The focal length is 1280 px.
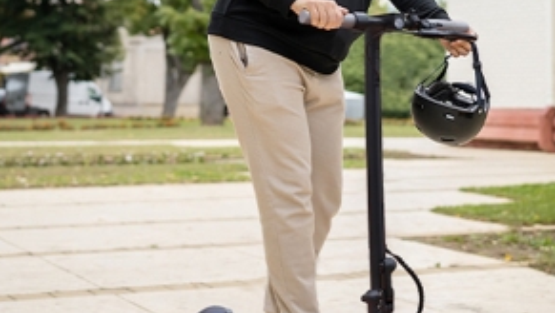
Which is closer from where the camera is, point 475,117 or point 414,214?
point 475,117

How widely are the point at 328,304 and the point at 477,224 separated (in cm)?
382

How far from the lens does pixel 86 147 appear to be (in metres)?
21.3

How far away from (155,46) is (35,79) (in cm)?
646

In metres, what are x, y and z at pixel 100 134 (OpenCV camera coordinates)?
(-3.96, -0.49, 28.51)

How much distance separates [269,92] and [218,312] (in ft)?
3.24

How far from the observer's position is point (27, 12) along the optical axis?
51387 millimetres

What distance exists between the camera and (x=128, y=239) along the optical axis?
8.68 meters

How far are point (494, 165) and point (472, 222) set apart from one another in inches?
287

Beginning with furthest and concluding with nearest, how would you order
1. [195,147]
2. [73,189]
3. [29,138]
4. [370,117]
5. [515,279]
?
[29,138], [195,147], [73,189], [515,279], [370,117]

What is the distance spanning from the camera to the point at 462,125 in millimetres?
3520

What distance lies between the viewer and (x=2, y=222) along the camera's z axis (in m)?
9.75

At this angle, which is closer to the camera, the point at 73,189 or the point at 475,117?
the point at 475,117

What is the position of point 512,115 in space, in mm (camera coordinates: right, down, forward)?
(3660, -640, 19880)

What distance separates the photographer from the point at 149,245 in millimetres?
8346

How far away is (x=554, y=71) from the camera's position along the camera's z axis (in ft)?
61.7

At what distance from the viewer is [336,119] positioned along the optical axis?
12.8 feet

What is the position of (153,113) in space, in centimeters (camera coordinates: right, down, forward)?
(-638, -221, 6568)

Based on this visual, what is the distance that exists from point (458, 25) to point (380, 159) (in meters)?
0.43

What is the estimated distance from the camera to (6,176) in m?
14.5

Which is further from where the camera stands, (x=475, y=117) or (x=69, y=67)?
(x=69, y=67)

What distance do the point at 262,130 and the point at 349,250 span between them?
14.4 feet

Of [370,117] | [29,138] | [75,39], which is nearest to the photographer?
[370,117]
